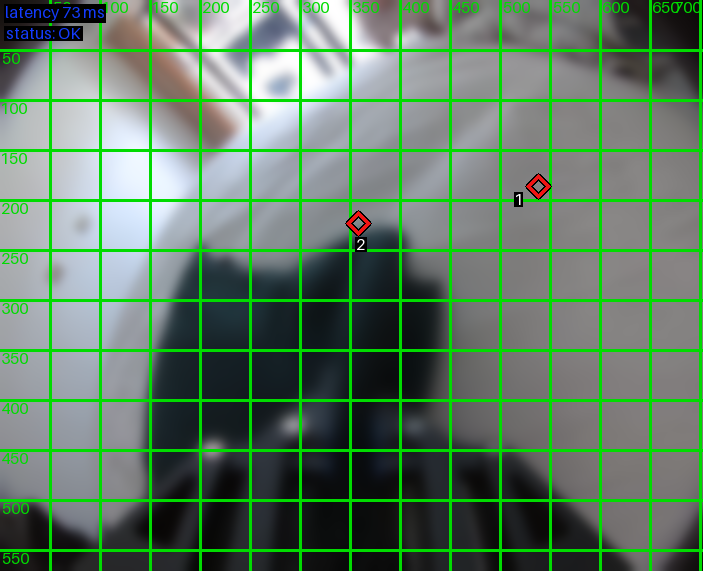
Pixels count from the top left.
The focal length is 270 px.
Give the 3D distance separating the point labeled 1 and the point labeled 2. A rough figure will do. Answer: 0.18 metres
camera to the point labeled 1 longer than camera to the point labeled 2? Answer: Nope
